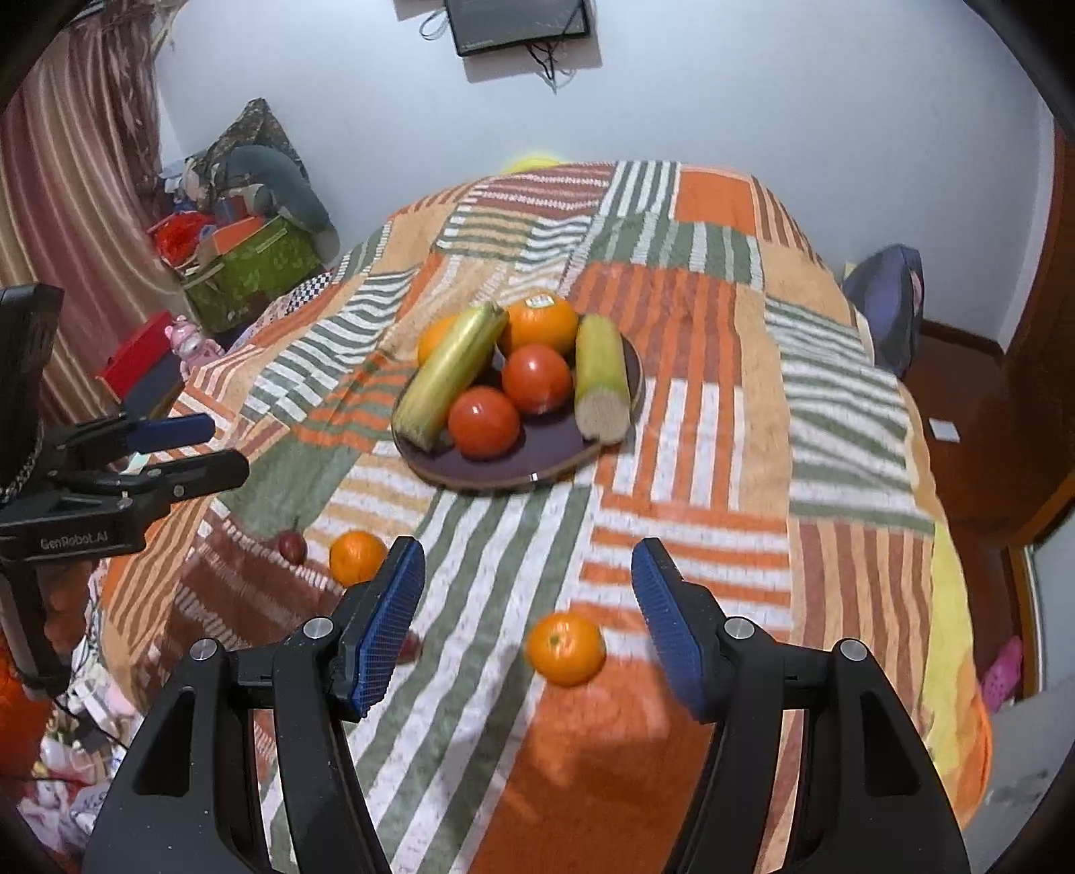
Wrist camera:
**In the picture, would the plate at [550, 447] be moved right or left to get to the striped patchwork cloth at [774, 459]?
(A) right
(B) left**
A

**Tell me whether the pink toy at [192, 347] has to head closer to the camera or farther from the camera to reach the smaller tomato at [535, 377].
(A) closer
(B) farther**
A

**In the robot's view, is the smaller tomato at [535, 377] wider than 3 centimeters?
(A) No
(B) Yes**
B

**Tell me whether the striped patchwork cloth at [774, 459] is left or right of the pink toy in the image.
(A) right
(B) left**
A

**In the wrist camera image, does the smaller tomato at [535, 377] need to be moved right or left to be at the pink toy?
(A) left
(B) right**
A

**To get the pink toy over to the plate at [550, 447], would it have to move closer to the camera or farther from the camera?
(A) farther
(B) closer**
B

